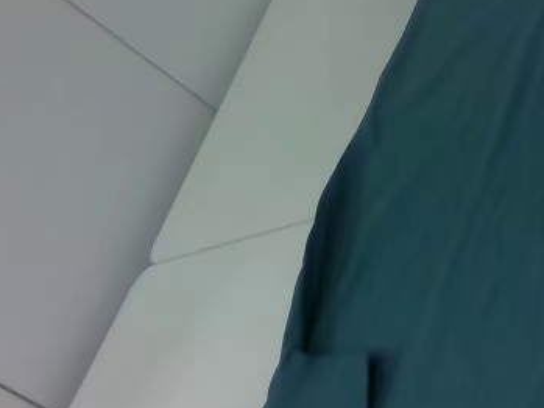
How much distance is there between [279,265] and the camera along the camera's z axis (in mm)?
734

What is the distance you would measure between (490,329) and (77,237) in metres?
0.598

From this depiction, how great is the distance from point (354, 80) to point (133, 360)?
32.3 centimetres

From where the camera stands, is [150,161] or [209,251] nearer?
[209,251]

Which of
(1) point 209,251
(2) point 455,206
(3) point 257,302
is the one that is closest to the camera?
(2) point 455,206

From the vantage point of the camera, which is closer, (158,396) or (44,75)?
(158,396)

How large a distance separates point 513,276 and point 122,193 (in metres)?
0.607

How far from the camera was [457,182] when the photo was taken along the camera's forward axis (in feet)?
1.957

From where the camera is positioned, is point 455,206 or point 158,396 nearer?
point 455,206

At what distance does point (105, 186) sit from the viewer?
1.028m

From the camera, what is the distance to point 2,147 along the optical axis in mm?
976

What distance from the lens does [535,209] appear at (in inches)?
20.62

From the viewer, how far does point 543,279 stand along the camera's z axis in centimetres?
48.8

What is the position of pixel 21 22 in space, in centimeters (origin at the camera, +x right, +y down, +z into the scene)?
(-26.9, -19.5, 100.1)

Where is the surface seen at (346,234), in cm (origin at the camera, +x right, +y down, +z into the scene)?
(5.3, 2.2, 67.3)

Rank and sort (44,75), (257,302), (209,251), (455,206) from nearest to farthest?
(455,206) → (257,302) → (209,251) → (44,75)

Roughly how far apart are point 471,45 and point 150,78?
0.485 meters

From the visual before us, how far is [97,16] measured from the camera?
104.8 centimetres

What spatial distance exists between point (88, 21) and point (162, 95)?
0.389 feet

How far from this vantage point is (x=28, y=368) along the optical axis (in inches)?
37.96

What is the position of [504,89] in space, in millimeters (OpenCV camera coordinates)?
(151, -74, 613)

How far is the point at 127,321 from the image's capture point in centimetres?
93.9

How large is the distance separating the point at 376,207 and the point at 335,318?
0.283 ft
